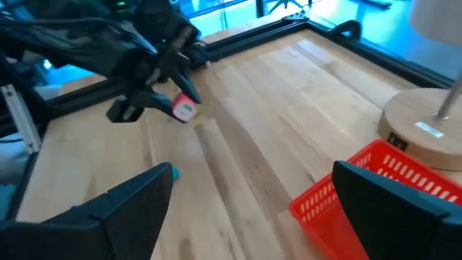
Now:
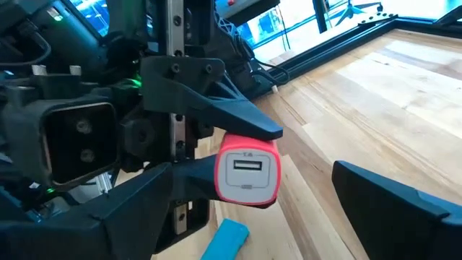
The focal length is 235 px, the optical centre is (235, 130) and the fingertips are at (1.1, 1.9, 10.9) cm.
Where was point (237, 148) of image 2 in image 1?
[185, 101]
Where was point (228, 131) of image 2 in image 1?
[182, 91]
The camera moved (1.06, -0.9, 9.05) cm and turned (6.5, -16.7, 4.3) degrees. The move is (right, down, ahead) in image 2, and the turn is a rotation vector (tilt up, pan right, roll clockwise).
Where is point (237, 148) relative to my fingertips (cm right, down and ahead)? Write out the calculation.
Match in image 1: (185, 101)
Lens distortion: small
With the camera's turn undone = (185, 101) rotated by (-6.5, 16.7, -4.3) degrees = (253, 129)
Shift in y = 129 - 148 = -19 px
Pixels from centre = 129 - 130 = -1 px
Depth = (focal length * move down - pixels from centre * move ahead) / shift = (235 * (-0.9) - (-1) * 9.05) / (-19) = (-211.5 - (-9.05)) / (-19) = -202.45 / (-19) = 10.7 cm
Right of the camera = (x - centre x) * depth / focal length = (237 - 235) * 10.7 / 235 = 0.1 cm
Down from the camera = (y - centre y) * depth / focal length = (148 - 130) * 10.7 / 235 = 0.8 cm
Offset = (right, down, depth) - fingertips = (0.1, 0.8, 10.7) - (1.1, 1.9, 10.9) = (-1.0, -1.1, -0.2) cm
Between the fingers? maybe
